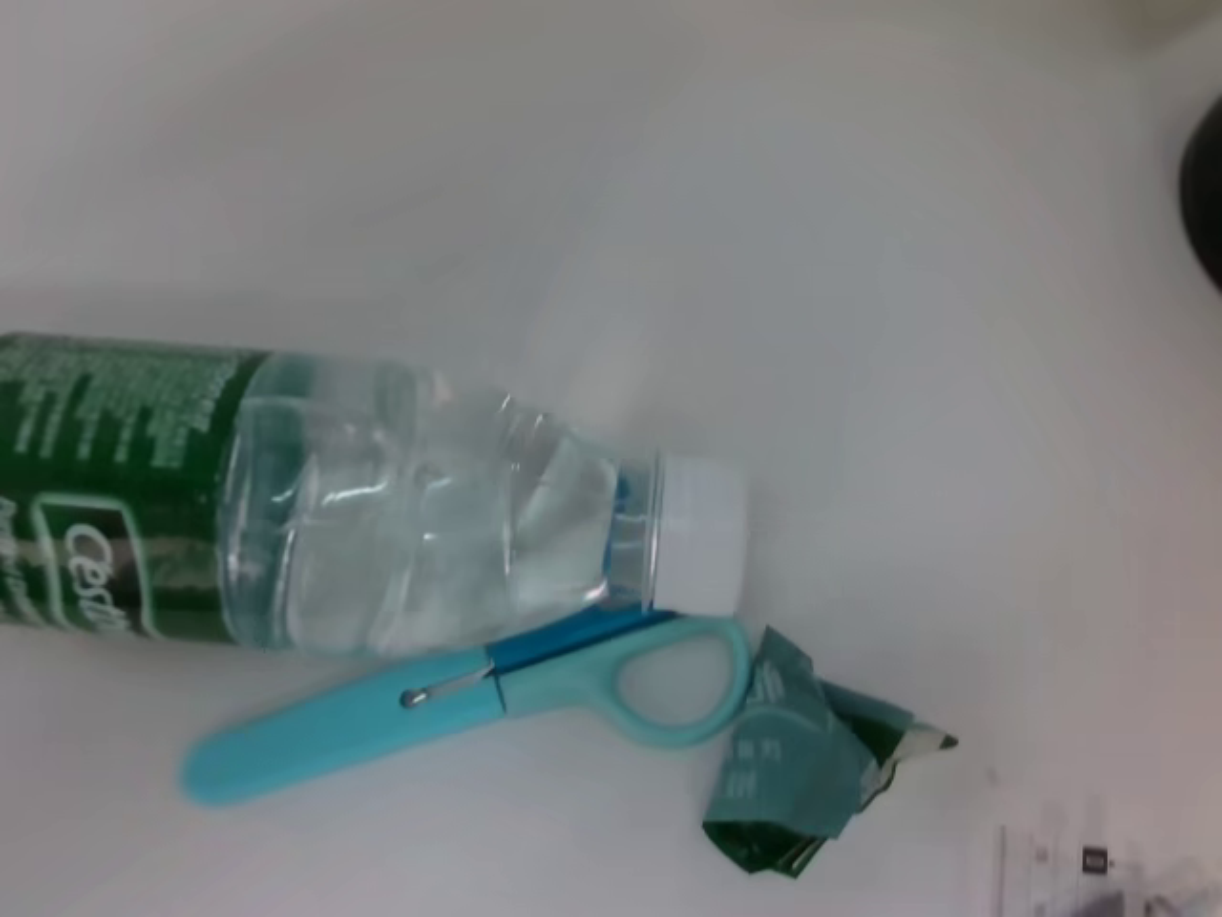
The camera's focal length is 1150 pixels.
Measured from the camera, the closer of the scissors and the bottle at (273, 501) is the bottle.
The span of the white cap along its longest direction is three centimetres.
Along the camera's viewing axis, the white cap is twenty-two centimetres out.
